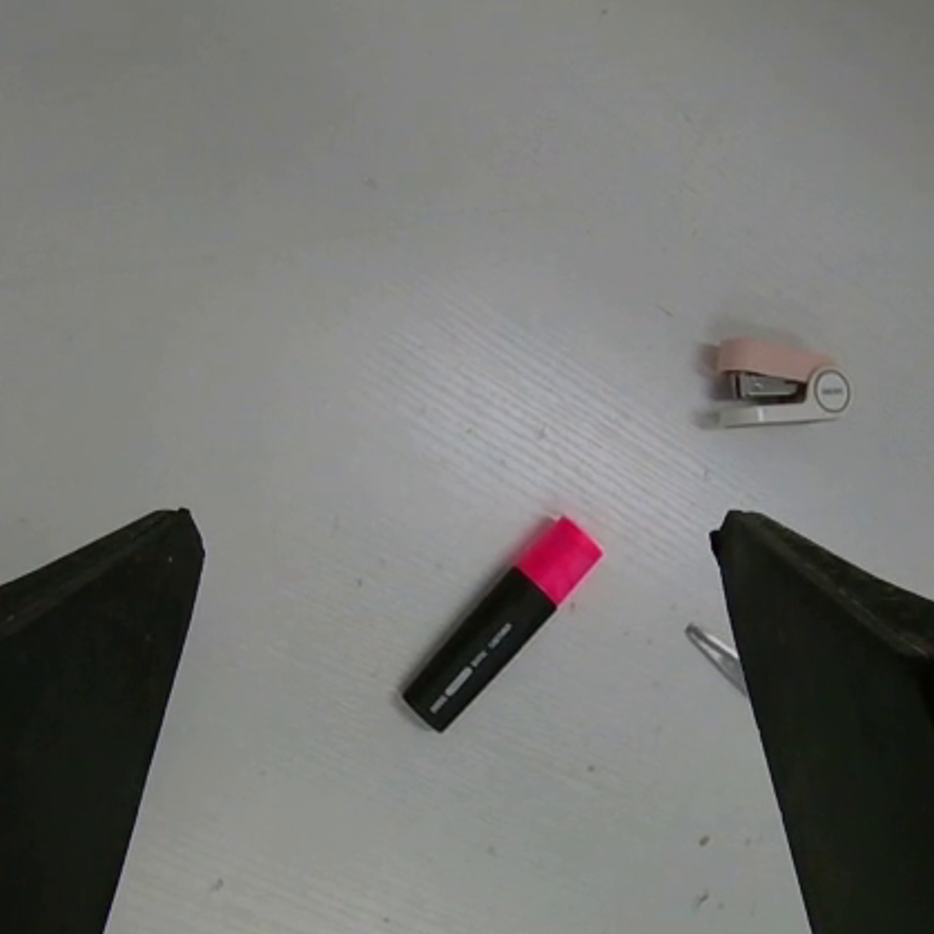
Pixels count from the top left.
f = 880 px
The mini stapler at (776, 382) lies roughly 30 cm from the fingertips.
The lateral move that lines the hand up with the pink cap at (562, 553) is 4 cm right.
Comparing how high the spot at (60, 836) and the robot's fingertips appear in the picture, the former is lower.
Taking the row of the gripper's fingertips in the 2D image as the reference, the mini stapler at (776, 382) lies above it.
